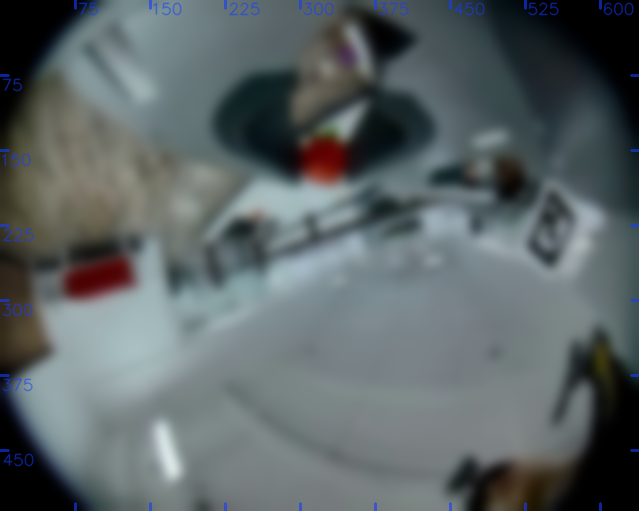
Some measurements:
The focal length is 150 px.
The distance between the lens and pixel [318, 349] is 3.8 metres.
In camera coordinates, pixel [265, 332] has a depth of 3.8 metres.
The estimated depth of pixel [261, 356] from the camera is 3.5 metres.
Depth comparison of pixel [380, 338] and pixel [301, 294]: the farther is pixel [301, 294].
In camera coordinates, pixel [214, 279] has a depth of 3.1 metres.
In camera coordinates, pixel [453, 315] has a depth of 3.1 metres.
